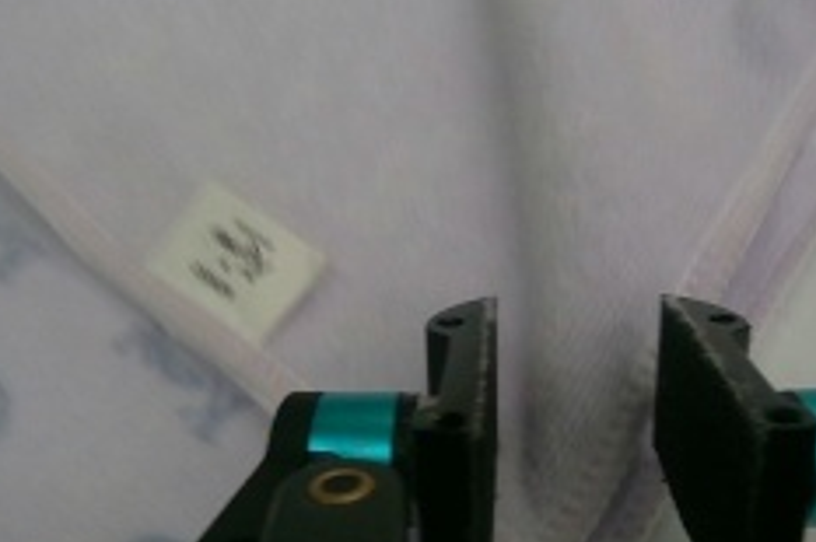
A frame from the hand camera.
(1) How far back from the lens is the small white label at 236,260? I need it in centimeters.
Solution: I'd estimate 13.9 centimeters.
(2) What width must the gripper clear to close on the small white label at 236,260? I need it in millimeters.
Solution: Just about 21 millimeters.
